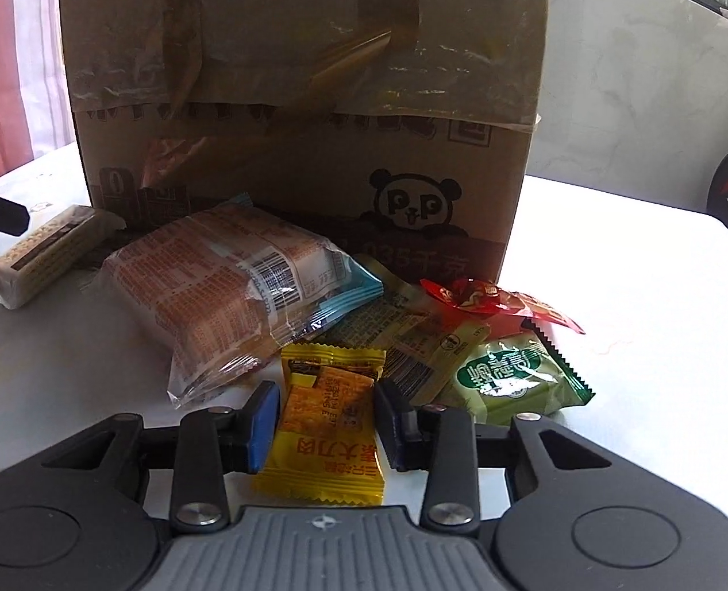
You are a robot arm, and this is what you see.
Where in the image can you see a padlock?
This photo doesn't show any padlock.
